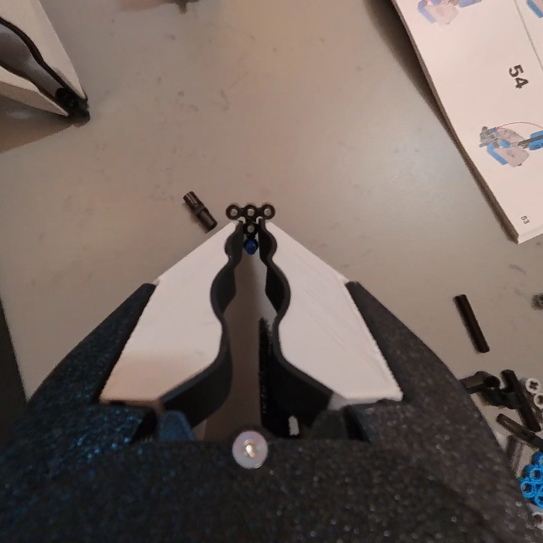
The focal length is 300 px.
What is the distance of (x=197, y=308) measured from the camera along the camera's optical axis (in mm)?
85

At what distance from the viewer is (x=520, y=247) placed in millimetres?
173

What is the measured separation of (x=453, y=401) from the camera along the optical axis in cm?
6.7

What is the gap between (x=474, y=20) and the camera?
0.17 meters

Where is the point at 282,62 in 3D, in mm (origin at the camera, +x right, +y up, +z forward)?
(6, 129, 179)

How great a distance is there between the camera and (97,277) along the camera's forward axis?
0.582ft

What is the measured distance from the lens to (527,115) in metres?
0.17

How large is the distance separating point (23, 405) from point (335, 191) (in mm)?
218

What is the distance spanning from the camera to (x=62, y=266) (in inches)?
7.00

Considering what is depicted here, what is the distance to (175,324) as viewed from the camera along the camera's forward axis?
8.0 cm

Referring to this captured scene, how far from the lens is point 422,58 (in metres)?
0.17

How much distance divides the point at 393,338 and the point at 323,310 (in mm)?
18

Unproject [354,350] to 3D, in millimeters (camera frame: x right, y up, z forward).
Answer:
(19, -18, 76)

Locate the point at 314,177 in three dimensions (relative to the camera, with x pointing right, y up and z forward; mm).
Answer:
(24, 57, 177)

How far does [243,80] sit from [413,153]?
11.0 centimetres

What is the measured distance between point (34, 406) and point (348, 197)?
0.16 meters
